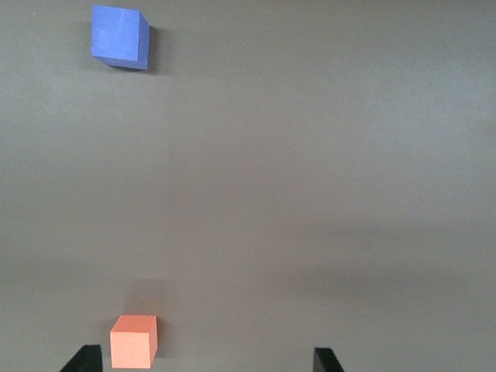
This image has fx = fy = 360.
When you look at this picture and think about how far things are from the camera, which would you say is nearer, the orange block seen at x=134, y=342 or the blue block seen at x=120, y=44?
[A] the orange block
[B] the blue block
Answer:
[B]
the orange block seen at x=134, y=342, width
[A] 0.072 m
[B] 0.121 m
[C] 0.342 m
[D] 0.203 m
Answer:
[A]
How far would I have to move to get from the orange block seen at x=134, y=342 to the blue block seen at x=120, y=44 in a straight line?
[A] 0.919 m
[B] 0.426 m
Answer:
[B]
